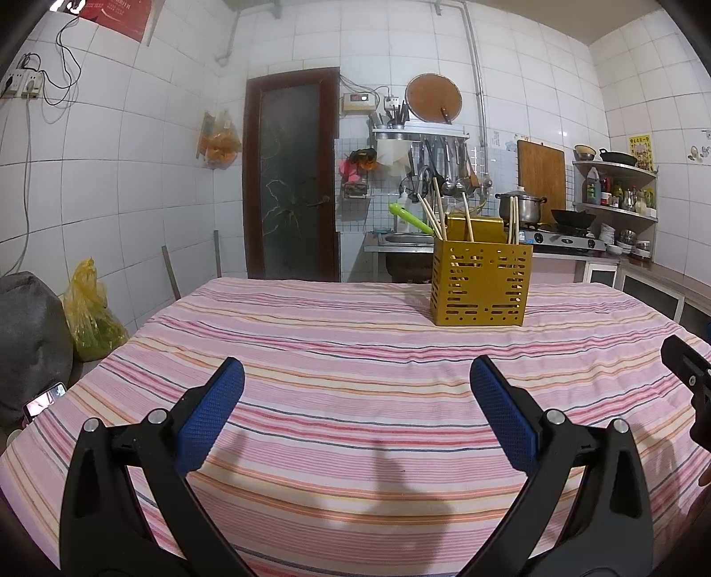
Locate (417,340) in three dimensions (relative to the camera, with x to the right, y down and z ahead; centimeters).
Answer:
(8.2, 7.6, 35.2)

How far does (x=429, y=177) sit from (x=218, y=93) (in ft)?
5.244

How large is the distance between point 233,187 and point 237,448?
5.972 ft

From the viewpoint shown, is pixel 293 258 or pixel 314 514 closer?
pixel 314 514

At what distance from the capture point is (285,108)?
4.918 ft

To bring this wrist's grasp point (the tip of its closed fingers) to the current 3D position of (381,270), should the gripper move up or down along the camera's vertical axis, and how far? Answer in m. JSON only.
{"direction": "up", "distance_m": 0.094}

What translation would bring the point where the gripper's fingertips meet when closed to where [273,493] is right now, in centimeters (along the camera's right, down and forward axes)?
(-5.5, 10.7, 0.8)

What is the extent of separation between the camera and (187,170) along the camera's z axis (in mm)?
1330

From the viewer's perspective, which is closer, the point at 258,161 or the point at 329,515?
the point at 329,515

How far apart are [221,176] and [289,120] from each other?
1.944 feet

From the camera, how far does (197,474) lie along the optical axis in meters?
0.140

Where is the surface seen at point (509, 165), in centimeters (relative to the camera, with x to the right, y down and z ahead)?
(100.9, -77.3, 148.7)

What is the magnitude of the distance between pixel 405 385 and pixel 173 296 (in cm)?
147.1

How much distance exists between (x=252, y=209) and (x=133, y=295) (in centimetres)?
97.2

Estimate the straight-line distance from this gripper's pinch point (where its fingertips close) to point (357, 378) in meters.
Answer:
0.158

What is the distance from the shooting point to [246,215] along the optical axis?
1.706 metres

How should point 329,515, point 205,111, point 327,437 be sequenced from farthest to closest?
point 205,111
point 327,437
point 329,515

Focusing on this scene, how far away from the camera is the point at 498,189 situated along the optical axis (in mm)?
1526

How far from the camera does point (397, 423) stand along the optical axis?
210 mm

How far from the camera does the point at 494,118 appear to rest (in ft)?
4.626

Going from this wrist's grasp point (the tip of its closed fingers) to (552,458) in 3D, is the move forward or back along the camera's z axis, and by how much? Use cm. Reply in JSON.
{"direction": "back", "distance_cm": 8.6}

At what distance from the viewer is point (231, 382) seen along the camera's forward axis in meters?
0.095

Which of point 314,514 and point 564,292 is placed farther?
point 564,292

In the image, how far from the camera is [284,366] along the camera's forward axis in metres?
0.291

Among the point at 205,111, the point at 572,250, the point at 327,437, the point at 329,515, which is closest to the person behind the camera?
the point at 329,515

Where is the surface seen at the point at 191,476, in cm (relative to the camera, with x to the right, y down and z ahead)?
(-12.1, 14.2, 13.7)

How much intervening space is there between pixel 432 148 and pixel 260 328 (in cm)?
150.2
